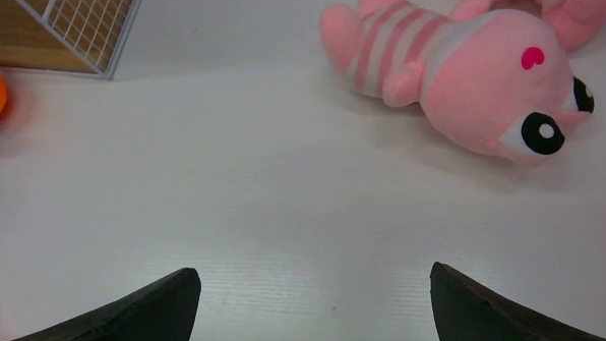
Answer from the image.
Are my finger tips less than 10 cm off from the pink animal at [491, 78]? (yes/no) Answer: No
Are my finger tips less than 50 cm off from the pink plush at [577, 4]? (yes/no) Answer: Yes
